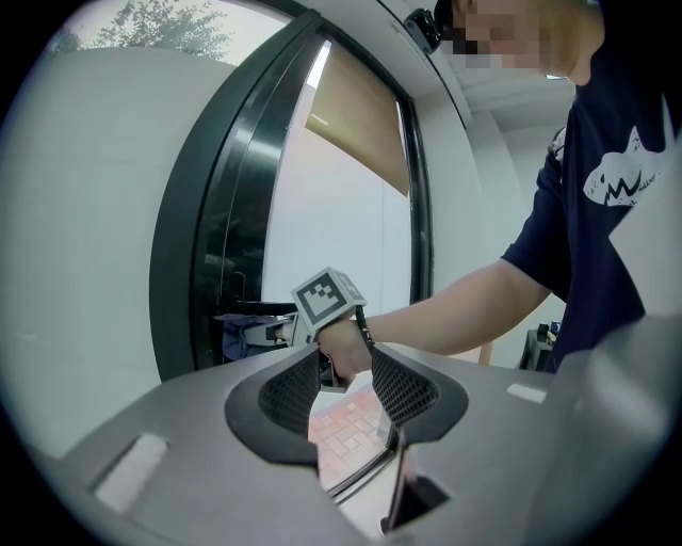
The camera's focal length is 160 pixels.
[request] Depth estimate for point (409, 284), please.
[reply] Close to 75.4 centimeters.
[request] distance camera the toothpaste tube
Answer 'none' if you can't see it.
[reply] none
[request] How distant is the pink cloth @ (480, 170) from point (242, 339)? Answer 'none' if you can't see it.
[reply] none
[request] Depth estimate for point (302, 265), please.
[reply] It's roughly 37.6 centimeters from the lens.
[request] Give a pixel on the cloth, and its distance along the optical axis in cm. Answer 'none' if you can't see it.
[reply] (237, 336), 21.9 centimeters
